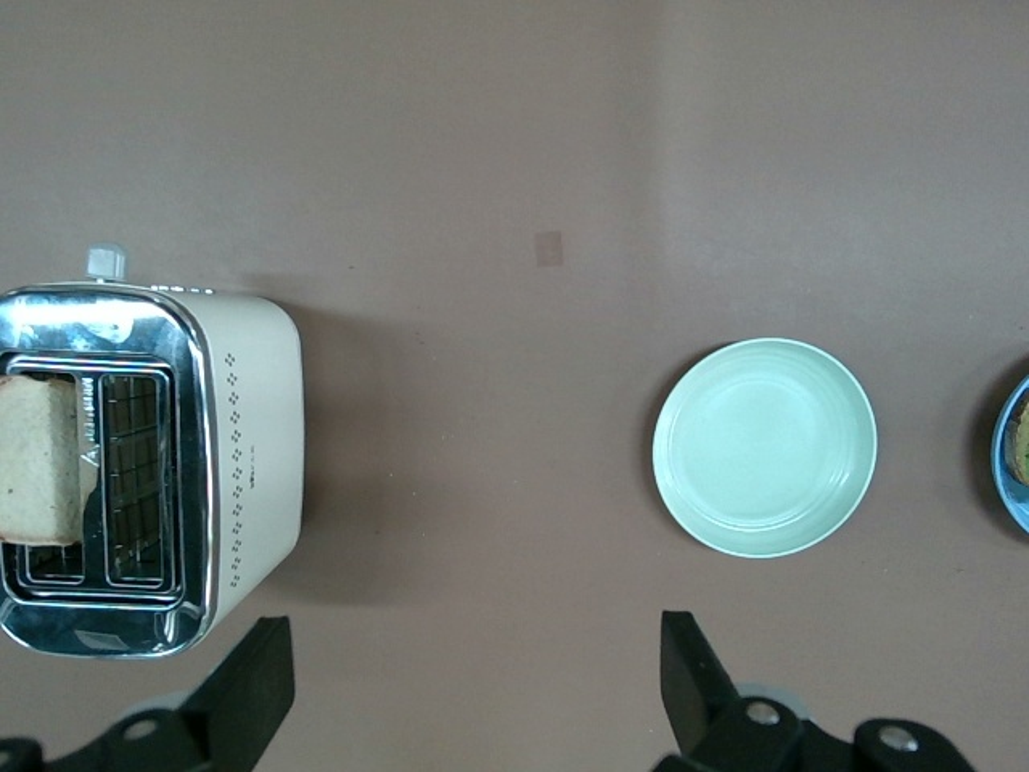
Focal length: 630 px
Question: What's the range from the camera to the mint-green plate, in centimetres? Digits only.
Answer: 56.3

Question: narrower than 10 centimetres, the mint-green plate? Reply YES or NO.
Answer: NO

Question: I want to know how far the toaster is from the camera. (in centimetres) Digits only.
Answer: 38.9

